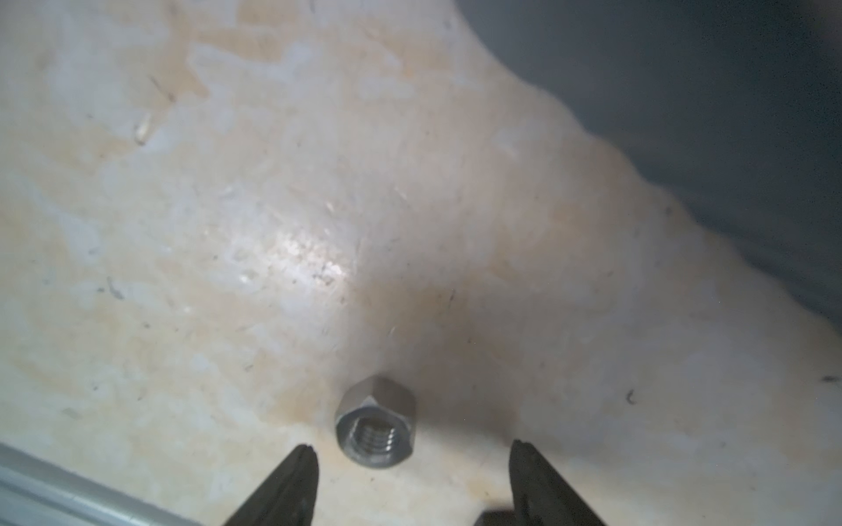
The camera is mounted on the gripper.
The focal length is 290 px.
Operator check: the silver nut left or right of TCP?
Left.

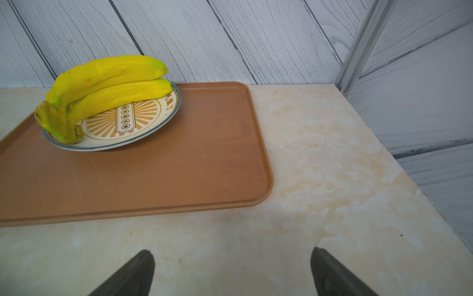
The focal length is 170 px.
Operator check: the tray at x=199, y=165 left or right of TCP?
Left.

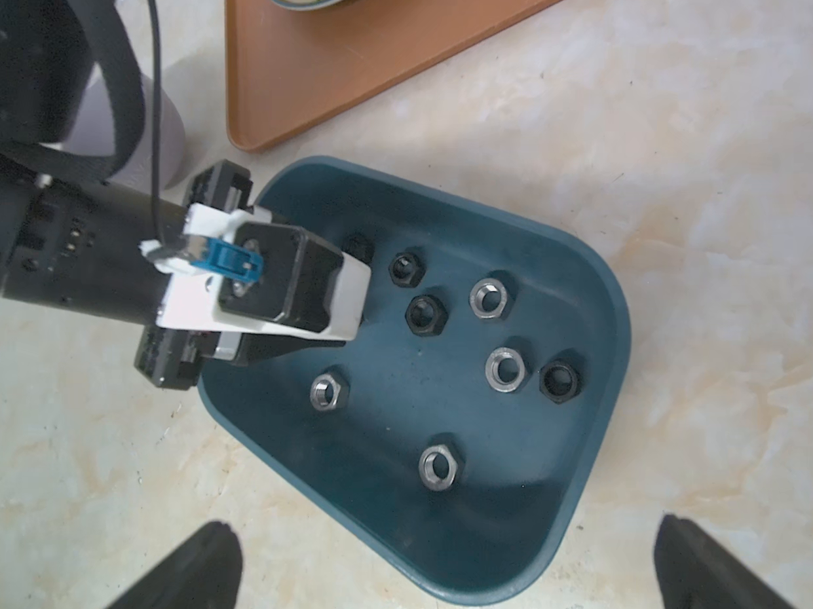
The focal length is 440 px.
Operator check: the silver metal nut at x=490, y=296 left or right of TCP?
Right.

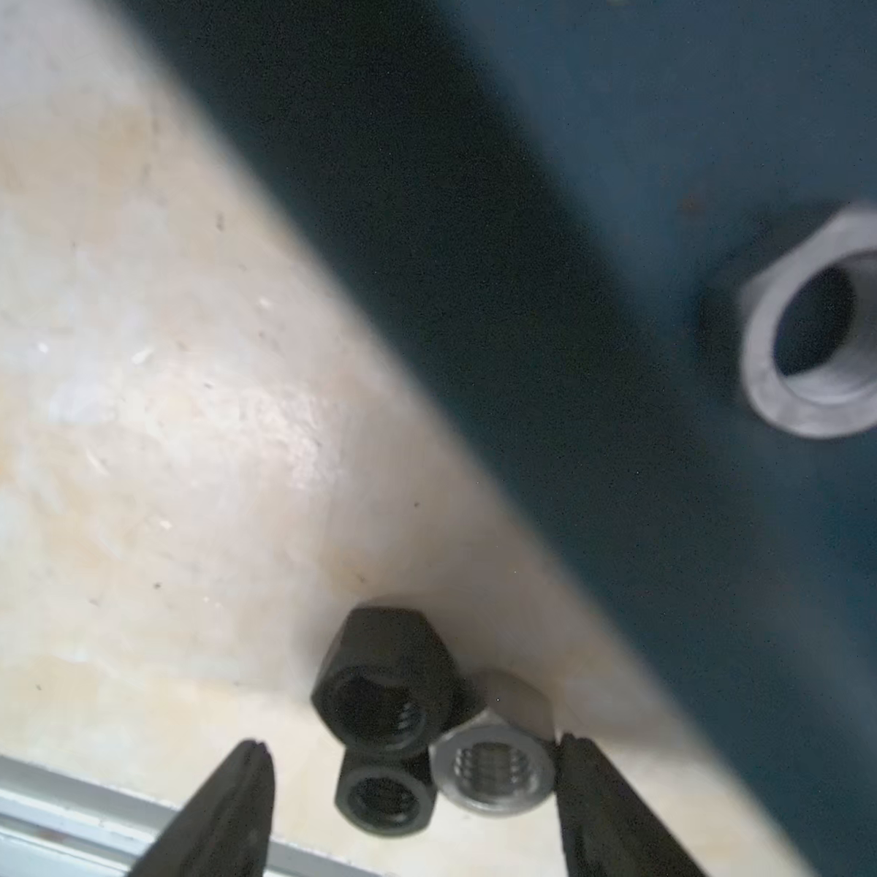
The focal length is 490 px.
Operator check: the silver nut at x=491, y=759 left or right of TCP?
Right.

